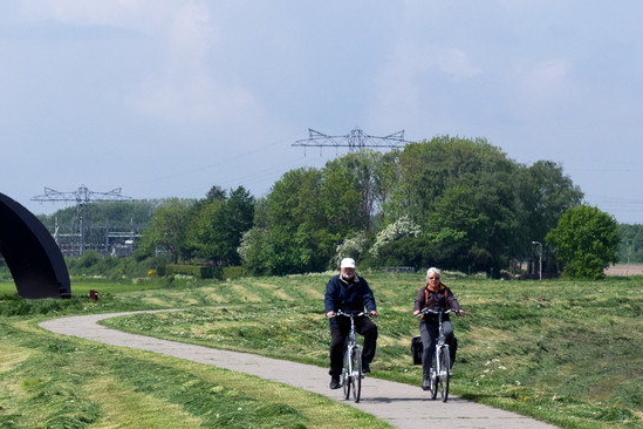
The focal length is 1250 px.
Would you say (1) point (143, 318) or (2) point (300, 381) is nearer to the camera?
(2) point (300, 381)

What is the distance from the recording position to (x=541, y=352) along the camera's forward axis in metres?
44.9

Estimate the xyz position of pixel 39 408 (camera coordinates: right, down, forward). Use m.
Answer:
(-4.90, 3.37, 21.38)

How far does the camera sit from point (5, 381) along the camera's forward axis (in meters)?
26.0

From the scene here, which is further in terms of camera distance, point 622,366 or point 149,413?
point 622,366

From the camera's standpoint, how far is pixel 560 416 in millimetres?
16919

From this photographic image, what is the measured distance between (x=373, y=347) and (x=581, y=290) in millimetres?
53512

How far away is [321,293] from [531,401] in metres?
41.5

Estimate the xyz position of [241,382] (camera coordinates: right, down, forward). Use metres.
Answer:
(-1.34, 2.84, 21.00)

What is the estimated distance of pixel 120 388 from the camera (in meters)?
22.2

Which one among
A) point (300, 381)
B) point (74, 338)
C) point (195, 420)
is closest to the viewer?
point (195, 420)

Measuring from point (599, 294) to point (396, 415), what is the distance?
5178 cm

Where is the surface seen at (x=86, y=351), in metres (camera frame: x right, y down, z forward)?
(-5.45, 3.16, 28.62)

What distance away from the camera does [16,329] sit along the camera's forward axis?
36.3 m

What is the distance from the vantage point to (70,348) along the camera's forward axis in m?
29.1

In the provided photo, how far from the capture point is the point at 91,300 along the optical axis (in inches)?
1875

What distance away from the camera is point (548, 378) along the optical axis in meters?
40.4

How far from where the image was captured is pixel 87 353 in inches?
1106

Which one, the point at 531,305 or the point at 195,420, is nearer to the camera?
the point at 195,420

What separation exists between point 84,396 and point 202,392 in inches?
104

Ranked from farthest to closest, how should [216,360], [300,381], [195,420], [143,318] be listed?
[143,318] → [216,360] → [300,381] → [195,420]

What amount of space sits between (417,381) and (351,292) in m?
4.62

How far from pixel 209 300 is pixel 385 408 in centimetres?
3855
